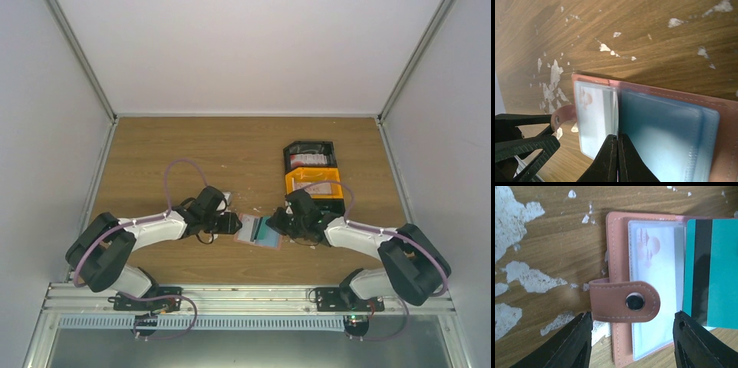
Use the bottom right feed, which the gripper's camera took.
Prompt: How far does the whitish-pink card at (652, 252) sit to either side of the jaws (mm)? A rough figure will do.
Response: 14 millimeters right.

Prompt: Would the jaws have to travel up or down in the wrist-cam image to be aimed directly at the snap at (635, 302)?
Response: Up.

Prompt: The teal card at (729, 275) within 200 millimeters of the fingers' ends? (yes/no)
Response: Yes.

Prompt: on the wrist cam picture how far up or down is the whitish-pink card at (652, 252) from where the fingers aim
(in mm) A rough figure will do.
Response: 22 millimeters up.

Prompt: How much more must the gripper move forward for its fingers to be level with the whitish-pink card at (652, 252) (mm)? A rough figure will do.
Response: 43 millimeters.

